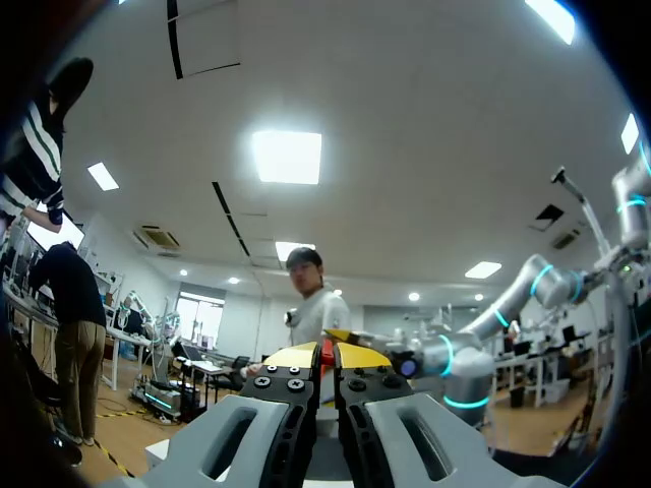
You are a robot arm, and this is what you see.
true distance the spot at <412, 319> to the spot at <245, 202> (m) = 2.44
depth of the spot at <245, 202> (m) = 2.35
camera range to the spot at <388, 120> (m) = 1.43
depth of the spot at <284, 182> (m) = 2.00
